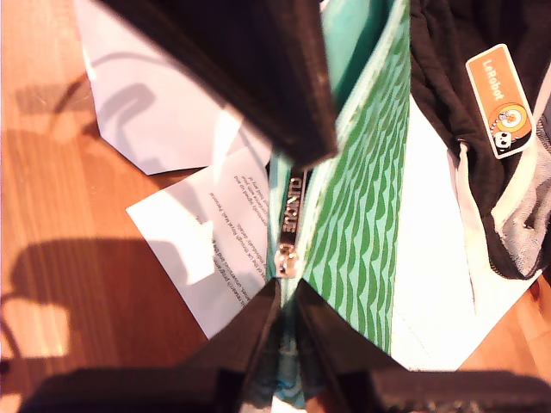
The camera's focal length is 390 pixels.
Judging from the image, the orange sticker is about 100mm long.
